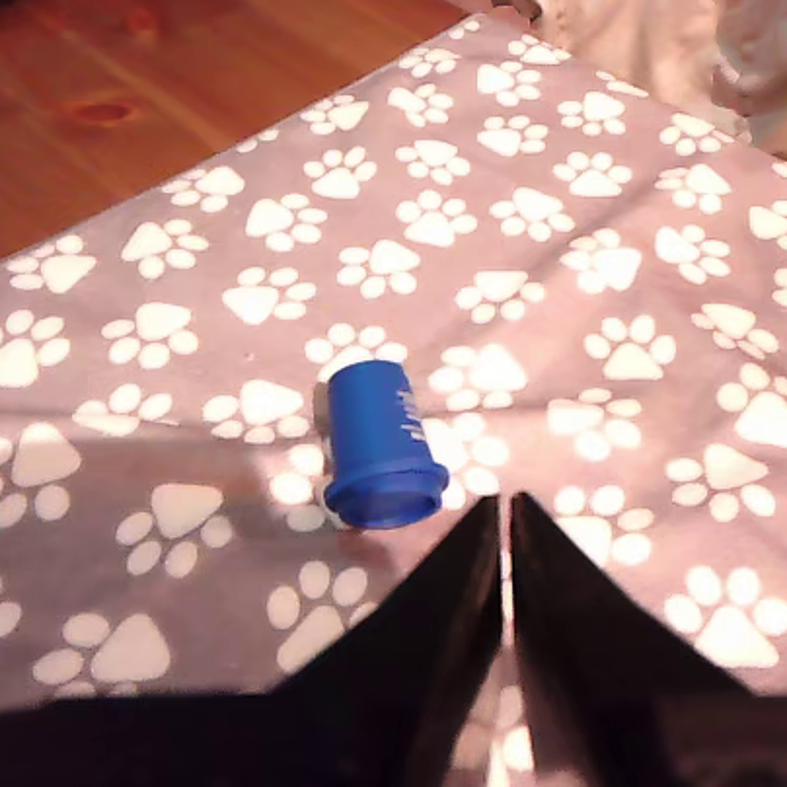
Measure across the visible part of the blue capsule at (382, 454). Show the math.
Real size ~ 4.9 cm
Edge pixels: (374, 362), (390, 528)
Size in pixels = sqrt((390 - 374)**2 + (528 - 362)**2) = 167 px
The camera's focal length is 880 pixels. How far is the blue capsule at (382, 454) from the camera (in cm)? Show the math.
Distance = focal length * real size / size in pixels = 880 * 4.9 / 167 = 25.8 cm
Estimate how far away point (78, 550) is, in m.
0.253
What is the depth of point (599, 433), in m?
0.290
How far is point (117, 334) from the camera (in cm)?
31.2
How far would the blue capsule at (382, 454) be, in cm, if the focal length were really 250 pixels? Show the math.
Distance = focal length * real size / size in pixels = 250 * 4.9 / 167 = 7.3 cm
